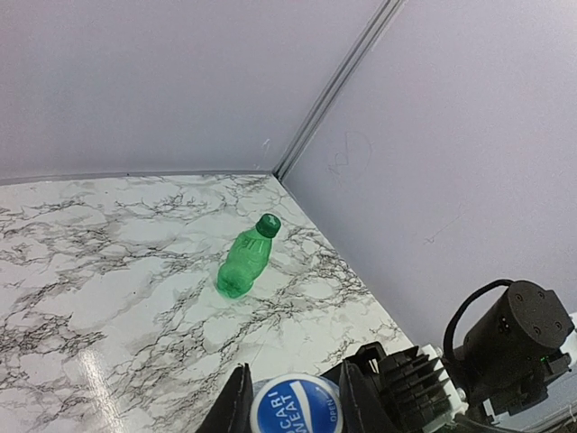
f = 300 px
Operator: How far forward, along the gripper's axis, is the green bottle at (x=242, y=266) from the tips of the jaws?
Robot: 31.6 centimeters.
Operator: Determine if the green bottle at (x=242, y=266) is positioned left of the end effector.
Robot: Yes.
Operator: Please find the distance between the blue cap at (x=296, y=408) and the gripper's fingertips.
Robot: 1.2 centimeters.
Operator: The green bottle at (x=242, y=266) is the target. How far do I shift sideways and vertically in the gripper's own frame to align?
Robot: Left 8.0 centimeters / down 15.8 centimeters.
